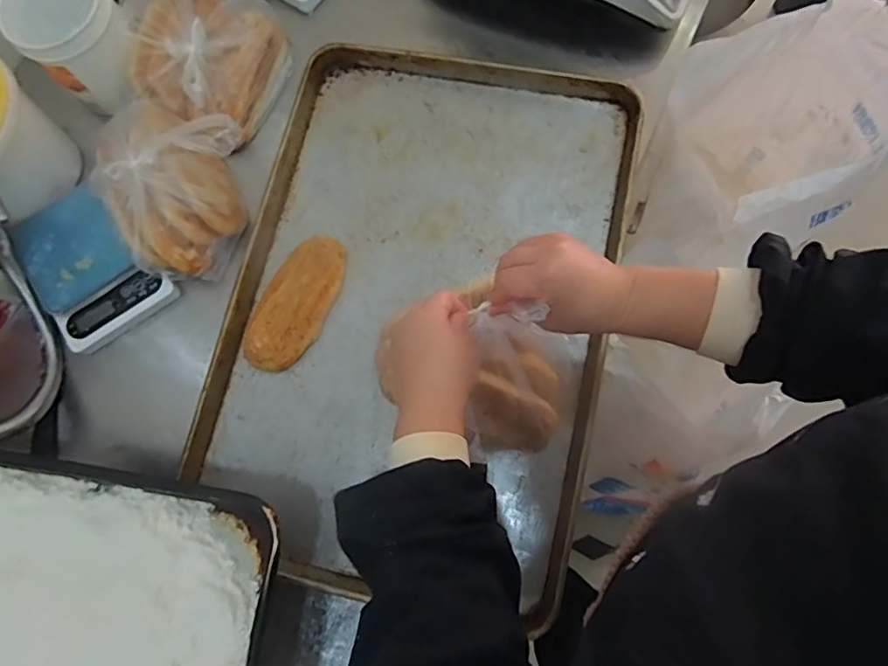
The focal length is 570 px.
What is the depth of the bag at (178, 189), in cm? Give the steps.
Edges: (156, 105), (156, 272)
Physical size ≈ 18.8 cm
Apparent size = 272 − 105 = 167 px
Distance = focal length × physical size ÷ apparent size = 570 × 18.8 ÷ 167 = 64.2 cm
